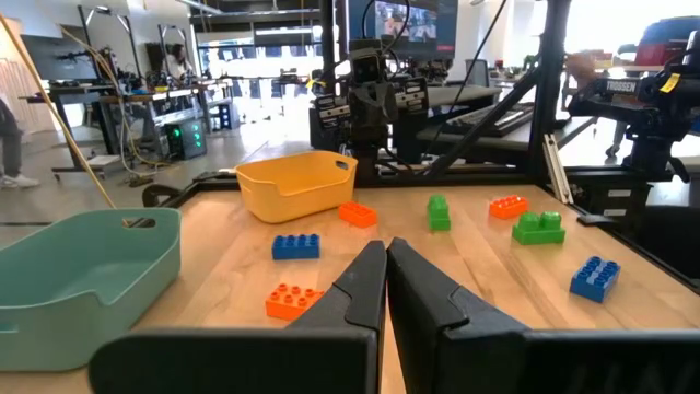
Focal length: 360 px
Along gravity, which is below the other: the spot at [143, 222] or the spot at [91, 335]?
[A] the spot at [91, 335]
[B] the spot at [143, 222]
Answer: A
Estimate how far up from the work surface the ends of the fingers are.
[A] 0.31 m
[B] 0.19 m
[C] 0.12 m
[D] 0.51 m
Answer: B
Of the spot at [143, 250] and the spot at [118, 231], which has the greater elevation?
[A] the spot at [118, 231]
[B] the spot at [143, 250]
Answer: A
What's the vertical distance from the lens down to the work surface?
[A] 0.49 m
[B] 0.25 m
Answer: B
